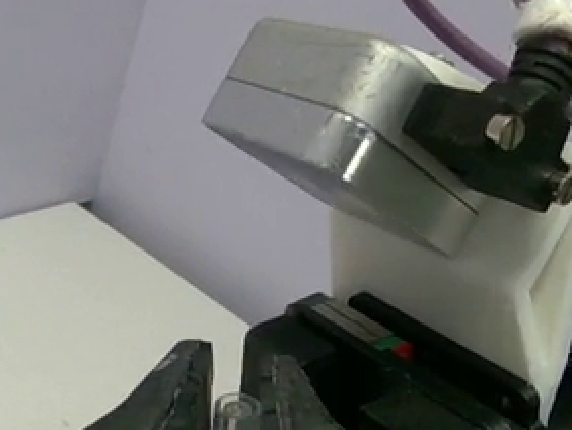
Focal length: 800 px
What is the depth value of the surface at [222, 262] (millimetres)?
981 mm

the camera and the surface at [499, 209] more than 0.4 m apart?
No

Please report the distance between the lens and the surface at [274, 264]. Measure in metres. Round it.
0.94 m

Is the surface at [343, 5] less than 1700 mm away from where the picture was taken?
Yes

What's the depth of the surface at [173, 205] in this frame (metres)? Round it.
1.00 m

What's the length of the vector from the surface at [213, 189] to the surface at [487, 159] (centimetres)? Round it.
83 cm

